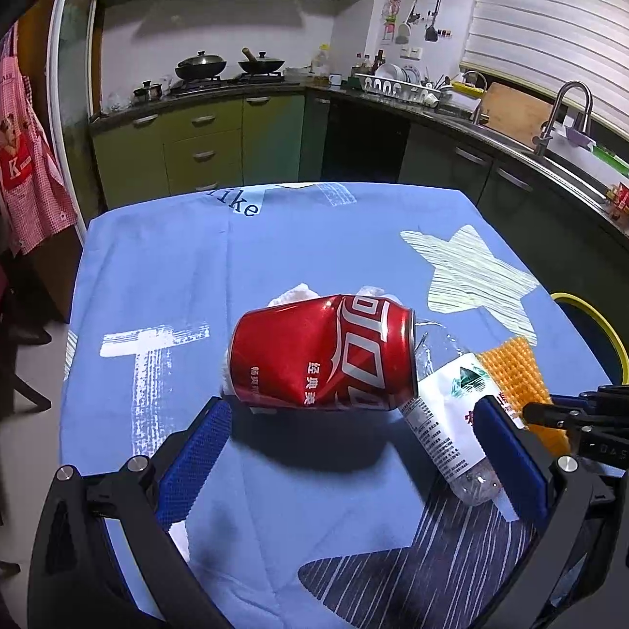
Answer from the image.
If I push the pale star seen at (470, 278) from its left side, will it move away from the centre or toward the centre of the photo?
away from the centre

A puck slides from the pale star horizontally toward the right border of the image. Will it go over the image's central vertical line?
no

